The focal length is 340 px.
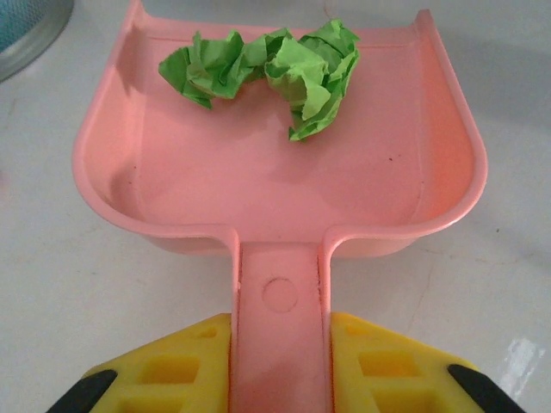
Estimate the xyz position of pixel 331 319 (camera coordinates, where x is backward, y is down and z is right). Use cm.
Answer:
(-8.6, 2.9, 1.4)

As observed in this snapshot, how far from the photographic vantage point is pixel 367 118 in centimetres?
15.1

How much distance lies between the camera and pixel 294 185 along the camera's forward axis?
14.0 centimetres

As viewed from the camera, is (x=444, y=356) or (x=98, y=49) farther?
(x=98, y=49)

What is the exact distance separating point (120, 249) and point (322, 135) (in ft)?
0.418

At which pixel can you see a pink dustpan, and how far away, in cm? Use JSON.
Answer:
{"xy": [275, 189], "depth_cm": 14.0}

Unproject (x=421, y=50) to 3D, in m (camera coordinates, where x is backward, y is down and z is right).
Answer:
(-0.159, -0.074, 0.069)

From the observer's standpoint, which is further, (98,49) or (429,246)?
(98,49)

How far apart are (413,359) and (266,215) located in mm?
78

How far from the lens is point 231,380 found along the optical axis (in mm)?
78

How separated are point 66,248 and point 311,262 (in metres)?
0.164

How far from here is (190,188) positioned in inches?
5.49

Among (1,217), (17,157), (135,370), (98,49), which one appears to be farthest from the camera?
(98,49)

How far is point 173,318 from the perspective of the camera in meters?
0.167

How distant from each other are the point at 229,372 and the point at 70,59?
0.984ft

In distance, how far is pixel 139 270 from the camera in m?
0.181

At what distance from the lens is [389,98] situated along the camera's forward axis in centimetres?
15.4

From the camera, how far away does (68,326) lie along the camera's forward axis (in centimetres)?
17.0
